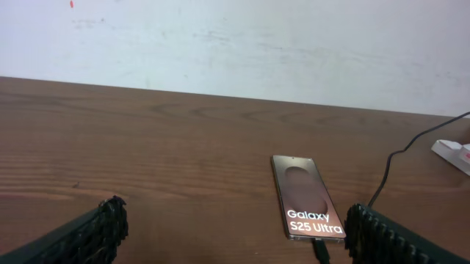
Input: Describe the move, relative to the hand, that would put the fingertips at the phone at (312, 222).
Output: right: 97 mm / down: 164 mm / forward: 150 mm
